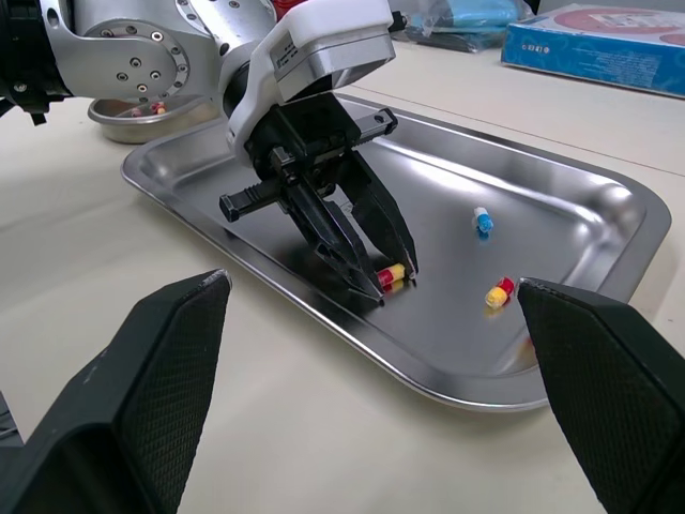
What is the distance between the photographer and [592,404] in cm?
7.3

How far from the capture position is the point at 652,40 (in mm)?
420

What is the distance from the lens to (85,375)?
6.1cm

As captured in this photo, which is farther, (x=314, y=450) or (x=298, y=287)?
(x=298, y=287)

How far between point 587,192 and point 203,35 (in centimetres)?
24.1

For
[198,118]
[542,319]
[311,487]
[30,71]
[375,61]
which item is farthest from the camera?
[198,118]

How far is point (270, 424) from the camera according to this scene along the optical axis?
0.156 metres

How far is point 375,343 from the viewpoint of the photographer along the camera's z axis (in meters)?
0.163

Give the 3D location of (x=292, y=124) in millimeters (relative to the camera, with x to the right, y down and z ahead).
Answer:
(-23, -65, 204)

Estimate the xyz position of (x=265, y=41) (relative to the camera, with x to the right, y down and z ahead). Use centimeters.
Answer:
(-3.1, -9.1, 17.4)

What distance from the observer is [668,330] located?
183 millimetres

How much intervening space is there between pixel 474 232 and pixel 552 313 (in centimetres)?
17.0

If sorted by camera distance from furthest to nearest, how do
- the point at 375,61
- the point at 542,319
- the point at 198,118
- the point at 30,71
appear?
the point at 198,118
the point at 30,71
the point at 375,61
the point at 542,319

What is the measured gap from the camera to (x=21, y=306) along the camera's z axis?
21.3 centimetres

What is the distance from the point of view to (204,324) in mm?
86

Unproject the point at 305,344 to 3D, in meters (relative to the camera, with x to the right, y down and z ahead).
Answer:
(-0.015, 0.039, 0.185)

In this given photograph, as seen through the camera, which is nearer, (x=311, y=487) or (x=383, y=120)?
(x=311, y=487)

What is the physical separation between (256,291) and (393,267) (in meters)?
0.072

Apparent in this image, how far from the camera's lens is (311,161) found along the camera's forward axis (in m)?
0.209

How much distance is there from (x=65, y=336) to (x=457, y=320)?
0.185m

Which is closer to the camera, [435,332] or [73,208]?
[435,332]

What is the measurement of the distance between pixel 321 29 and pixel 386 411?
144 millimetres

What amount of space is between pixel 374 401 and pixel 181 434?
0.337 feet
